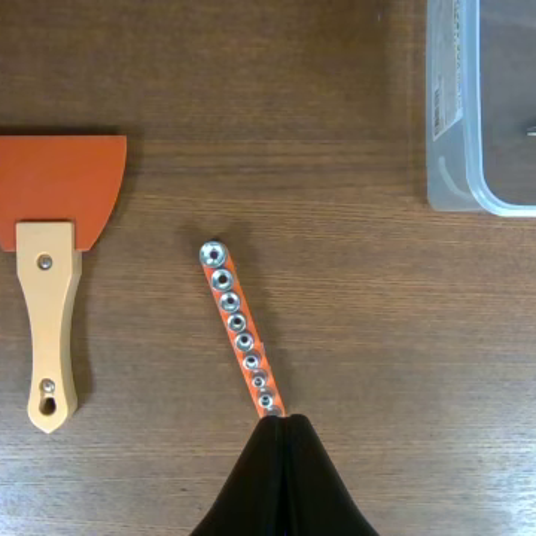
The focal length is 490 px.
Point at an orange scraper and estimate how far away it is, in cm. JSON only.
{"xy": [43, 177], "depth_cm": 29.4}
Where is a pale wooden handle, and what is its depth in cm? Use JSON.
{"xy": [46, 255], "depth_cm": 29.3}
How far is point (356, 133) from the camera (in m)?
0.313
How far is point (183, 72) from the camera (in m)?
0.309
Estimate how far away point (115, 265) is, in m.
0.309
